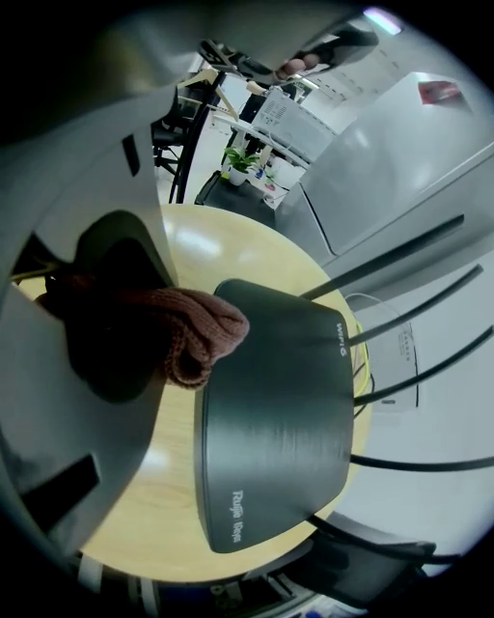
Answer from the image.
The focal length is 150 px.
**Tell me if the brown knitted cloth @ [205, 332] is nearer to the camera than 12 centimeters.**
Yes

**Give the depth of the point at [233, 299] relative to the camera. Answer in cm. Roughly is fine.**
Around 10 centimeters

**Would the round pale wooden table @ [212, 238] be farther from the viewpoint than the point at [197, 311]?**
Yes

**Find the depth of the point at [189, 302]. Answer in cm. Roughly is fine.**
Around 8 centimeters

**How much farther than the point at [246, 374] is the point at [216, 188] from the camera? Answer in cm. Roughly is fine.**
Around 47 centimeters

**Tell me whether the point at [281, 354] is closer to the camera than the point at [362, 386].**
Yes

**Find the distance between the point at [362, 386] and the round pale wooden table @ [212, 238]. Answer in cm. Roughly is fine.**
Around 34 centimeters

